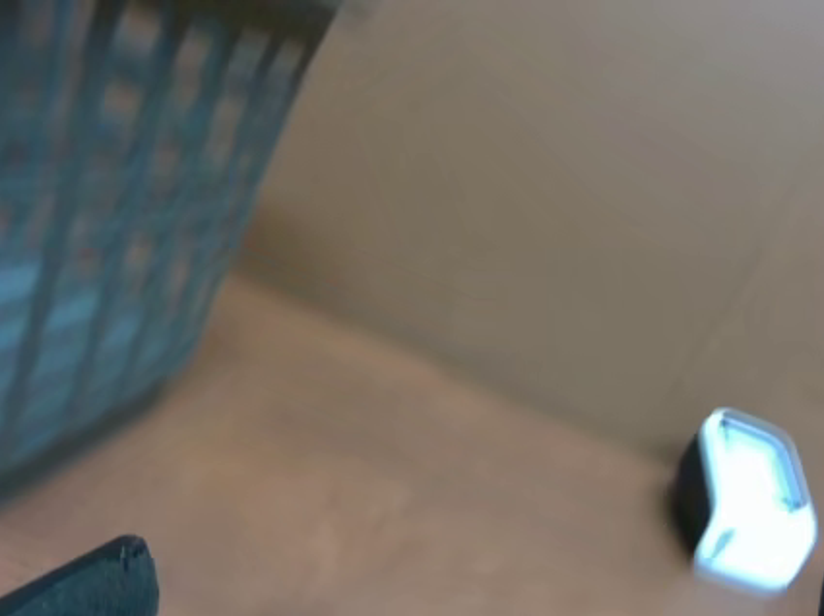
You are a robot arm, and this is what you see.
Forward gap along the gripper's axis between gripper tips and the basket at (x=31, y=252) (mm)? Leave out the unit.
141
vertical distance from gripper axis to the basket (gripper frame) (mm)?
7 up
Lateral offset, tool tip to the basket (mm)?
157 to the left
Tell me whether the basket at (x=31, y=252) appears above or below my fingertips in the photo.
above
